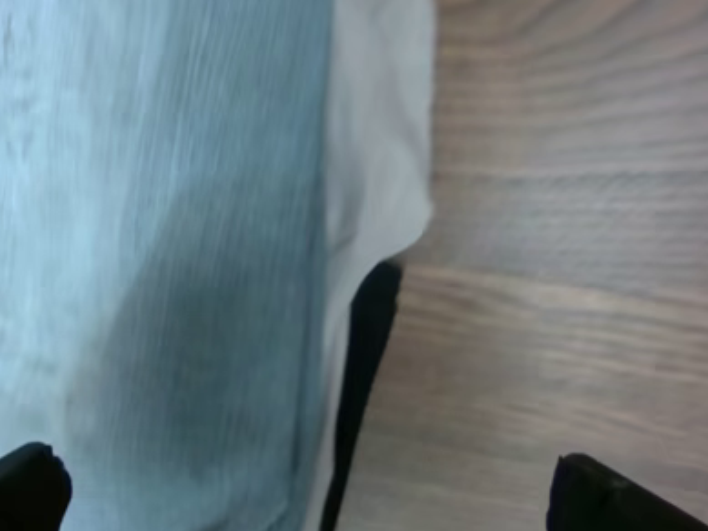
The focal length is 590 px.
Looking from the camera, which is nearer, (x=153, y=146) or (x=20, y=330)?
(x=153, y=146)

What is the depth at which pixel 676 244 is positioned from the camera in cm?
24.7

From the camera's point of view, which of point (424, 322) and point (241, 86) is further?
point (424, 322)

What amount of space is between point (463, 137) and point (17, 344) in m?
0.20

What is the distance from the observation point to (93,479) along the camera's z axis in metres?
0.21

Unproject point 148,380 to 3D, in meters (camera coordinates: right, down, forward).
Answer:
(-0.073, 0.041, 0.203)

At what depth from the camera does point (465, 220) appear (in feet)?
0.84

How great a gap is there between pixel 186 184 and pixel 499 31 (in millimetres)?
146

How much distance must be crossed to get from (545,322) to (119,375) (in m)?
0.17

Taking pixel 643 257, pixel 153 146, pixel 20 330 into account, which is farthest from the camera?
pixel 643 257

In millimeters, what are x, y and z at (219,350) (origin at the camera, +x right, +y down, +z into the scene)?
(-47, 29, 202)

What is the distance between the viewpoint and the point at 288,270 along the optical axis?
204 millimetres

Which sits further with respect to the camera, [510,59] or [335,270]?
[510,59]

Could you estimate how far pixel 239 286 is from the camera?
20.2 cm

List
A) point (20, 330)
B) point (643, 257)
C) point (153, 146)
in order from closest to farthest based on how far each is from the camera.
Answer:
point (153, 146) < point (20, 330) < point (643, 257)

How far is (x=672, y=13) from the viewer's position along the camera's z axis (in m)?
0.24

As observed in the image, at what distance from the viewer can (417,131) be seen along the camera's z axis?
0.782 feet

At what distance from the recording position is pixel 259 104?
0.20 m

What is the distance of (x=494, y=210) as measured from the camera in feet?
0.83

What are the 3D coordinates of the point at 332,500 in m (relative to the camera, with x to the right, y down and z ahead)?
(-0.010, 0.108, 0.270)

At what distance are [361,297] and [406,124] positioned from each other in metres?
0.07

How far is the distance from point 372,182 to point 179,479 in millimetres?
129
